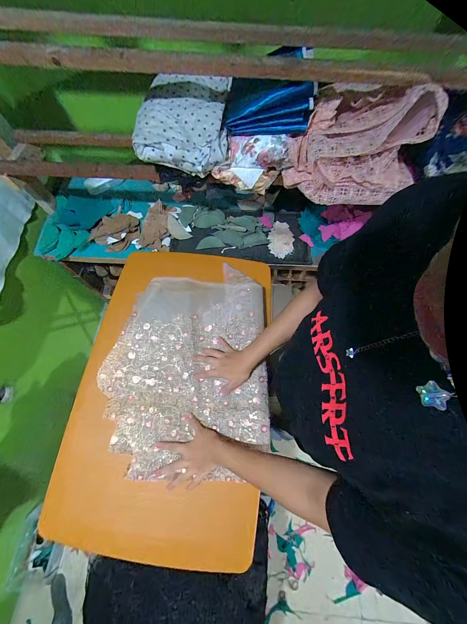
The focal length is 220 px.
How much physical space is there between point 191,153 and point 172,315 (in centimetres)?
39.5

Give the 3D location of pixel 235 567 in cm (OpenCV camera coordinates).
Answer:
(0.4, 51.0, 44.7)

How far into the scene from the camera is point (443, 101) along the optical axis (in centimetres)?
43.9

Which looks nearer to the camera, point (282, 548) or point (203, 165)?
point (203, 165)

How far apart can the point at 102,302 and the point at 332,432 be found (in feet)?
4.426

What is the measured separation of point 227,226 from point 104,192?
1.828 ft

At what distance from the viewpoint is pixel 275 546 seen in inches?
39.43

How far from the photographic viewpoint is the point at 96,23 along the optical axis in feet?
1.498

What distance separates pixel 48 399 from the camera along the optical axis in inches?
45.57

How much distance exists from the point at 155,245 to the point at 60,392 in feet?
3.278

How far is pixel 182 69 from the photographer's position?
0.441 metres

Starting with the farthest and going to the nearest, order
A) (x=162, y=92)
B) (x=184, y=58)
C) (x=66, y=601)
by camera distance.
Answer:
(x=66, y=601), (x=162, y=92), (x=184, y=58)

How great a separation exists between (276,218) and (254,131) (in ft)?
1.253

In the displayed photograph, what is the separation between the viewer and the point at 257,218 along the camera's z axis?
0.879m

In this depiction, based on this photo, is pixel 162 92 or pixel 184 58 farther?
pixel 162 92

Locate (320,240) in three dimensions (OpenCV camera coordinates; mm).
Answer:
(332, -271, 851)

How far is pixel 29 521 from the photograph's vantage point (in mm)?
959

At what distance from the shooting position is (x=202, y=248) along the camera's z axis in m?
0.843

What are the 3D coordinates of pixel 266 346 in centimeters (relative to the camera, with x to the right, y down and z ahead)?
(7.2, 7.5, 48.9)

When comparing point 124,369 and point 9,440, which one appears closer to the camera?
point 124,369

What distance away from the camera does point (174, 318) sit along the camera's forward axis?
22.90 inches

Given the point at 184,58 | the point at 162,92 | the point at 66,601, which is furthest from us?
the point at 66,601

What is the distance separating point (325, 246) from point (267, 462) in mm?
739
